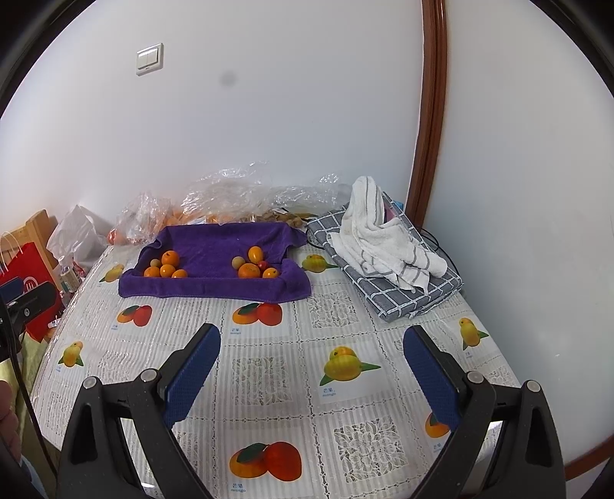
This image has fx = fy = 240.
(1) Next, the distance between pixel <274, 207> and pixel <295, 370>. (Unit: cm)
Solution: 37.5
(2) Camera distance of pixel <434, 133> (cm)?
Solution: 54.2
(3) Would pixel <418, 141> be more than 30 cm from the camera in this shot?
Solution: yes
